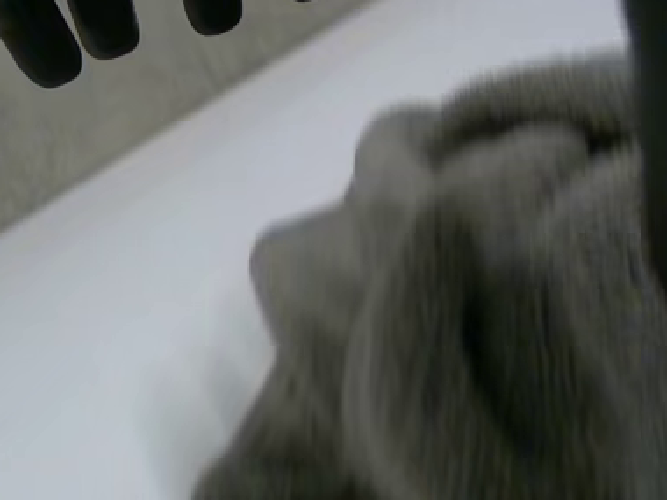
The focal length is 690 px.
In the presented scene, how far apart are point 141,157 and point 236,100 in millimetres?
111

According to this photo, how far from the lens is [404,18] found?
660mm

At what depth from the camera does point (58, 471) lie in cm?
30.1

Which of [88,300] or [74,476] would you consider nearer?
[74,476]

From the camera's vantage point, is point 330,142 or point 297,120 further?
point 297,120

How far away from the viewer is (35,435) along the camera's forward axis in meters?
0.332

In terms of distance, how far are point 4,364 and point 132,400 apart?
14.3 centimetres

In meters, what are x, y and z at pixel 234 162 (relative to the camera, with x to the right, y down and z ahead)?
(-0.077, -0.068, 0.527)

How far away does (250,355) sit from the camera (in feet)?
1.000

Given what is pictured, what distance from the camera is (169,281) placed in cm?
40.5

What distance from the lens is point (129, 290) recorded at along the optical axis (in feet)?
1.369

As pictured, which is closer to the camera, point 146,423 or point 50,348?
point 146,423

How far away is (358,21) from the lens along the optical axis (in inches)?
28.80

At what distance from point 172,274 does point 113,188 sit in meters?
0.251

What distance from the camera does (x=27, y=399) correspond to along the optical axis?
0.363m

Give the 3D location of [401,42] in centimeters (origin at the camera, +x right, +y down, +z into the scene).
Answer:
(5.9, -18.1, 59.4)

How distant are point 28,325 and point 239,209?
6.18 inches

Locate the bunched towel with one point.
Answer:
(530, 379)
